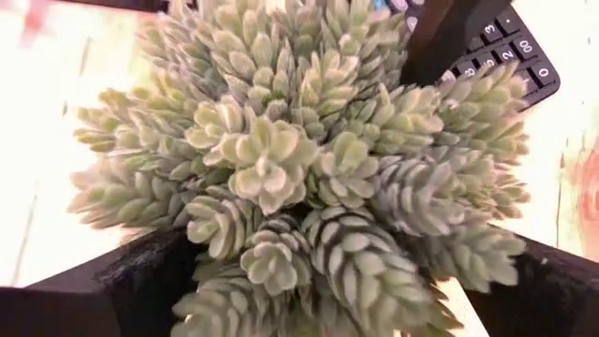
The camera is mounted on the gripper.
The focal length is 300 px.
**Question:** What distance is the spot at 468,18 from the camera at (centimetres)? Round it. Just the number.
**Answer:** 8

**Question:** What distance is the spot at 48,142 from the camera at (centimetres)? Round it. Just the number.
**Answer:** 22

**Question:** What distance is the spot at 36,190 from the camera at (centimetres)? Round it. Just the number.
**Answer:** 21

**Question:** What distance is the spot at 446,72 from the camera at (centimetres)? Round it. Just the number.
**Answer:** 19

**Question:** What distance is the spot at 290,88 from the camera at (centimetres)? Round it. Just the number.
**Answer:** 8

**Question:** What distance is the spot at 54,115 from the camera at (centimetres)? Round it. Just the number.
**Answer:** 22

